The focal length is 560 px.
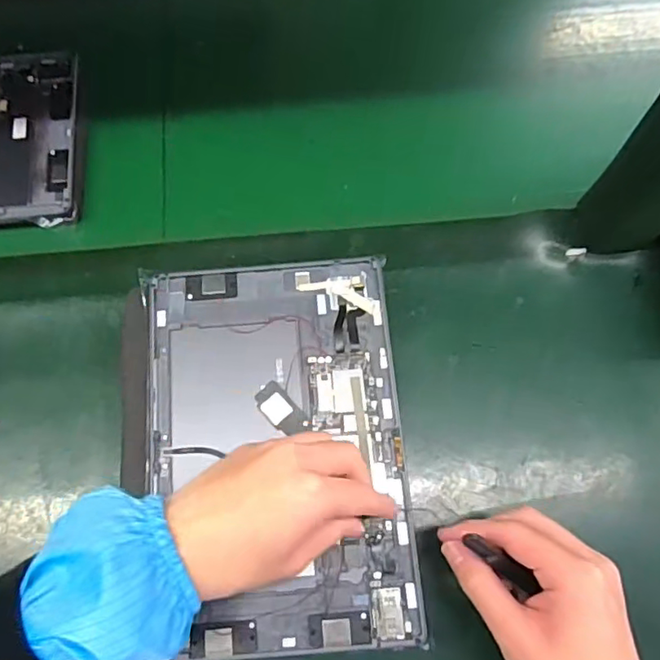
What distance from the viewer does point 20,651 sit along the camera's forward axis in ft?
0.806

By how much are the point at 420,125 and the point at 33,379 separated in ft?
1.288

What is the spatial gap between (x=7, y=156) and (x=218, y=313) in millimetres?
240

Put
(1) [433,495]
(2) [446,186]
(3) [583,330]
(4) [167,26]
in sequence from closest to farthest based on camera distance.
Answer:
(1) [433,495], (3) [583,330], (2) [446,186], (4) [167,26]

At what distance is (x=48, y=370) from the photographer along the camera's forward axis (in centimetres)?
39.9

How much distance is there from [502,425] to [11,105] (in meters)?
0.486

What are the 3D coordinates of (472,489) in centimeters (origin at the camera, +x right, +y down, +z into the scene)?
(9.8, 11.1, 38.9)

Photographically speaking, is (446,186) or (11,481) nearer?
(11,481)

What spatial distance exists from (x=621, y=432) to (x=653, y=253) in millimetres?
142

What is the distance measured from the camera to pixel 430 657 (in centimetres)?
35.1

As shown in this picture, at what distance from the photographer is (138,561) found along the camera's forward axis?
0.241 metres

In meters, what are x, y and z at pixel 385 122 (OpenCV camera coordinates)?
(0.050, -0.191, 0.529)

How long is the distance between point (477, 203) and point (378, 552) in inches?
11.52

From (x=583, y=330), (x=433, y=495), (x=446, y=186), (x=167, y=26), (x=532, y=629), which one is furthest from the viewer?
(x=167, y=26)

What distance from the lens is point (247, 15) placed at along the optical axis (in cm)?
75.8

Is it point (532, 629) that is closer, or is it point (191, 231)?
point (532, 629)

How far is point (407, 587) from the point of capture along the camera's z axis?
34.6 centimetres

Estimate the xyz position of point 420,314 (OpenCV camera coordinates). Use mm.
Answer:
(68, -11, 429)

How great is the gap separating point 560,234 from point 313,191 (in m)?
0.207

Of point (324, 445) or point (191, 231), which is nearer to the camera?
point (324, 445)

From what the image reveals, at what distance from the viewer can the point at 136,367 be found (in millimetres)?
381

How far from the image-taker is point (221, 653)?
32.8 centimetres

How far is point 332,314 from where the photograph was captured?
15.73 inches
